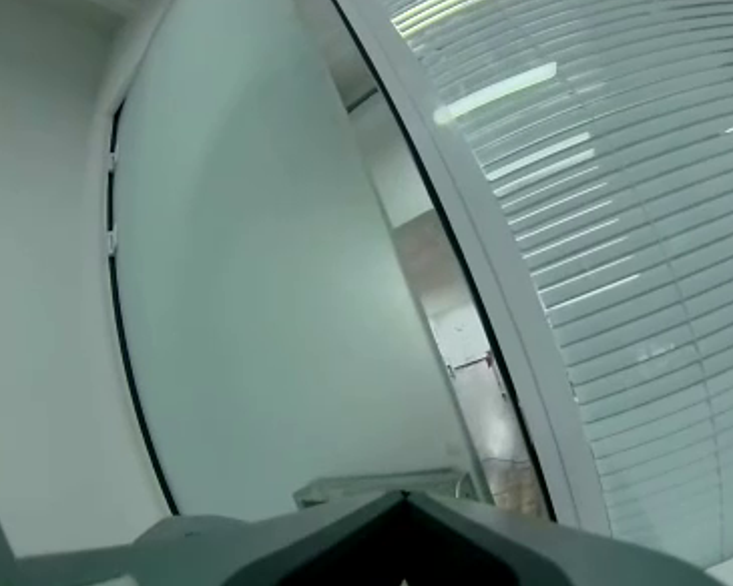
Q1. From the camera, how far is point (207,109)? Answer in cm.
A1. 62.4cm

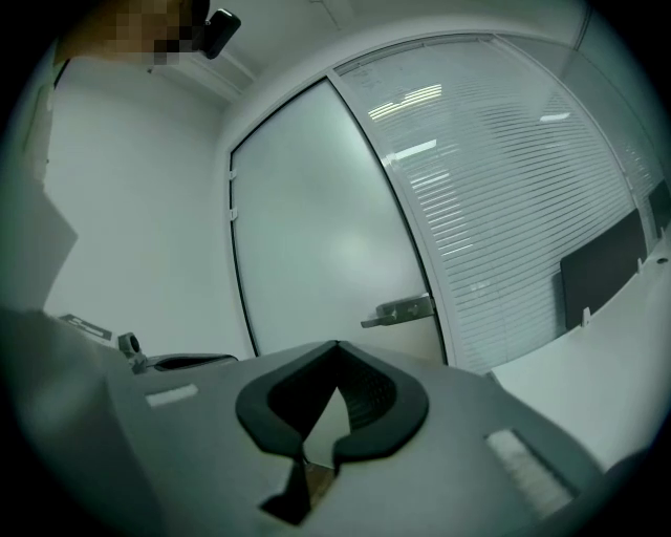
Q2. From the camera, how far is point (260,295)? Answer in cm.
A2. 71.5cm

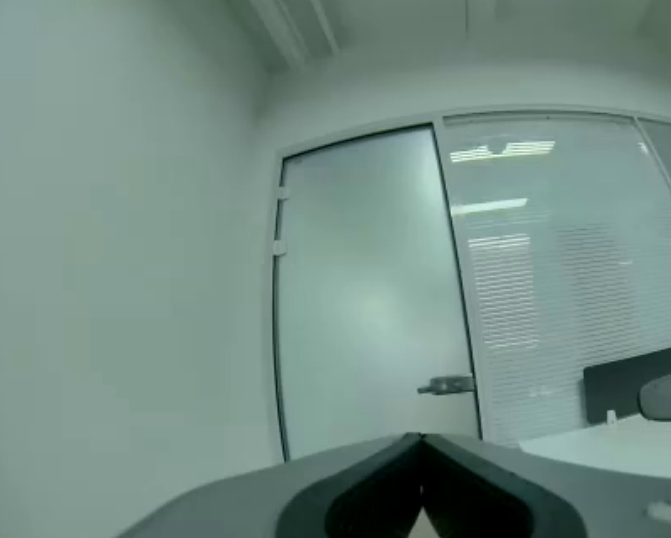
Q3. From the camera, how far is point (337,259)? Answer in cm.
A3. 117.6cm

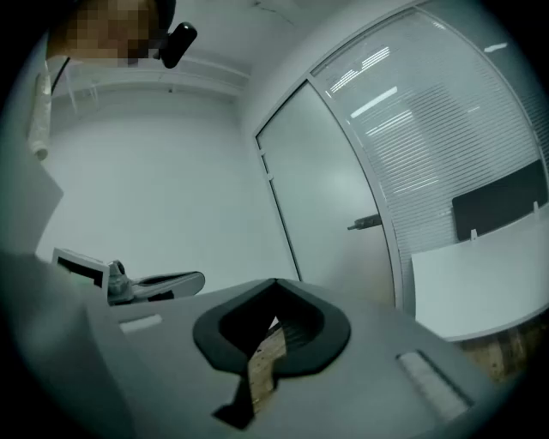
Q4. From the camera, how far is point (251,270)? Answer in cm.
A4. 121.0cm

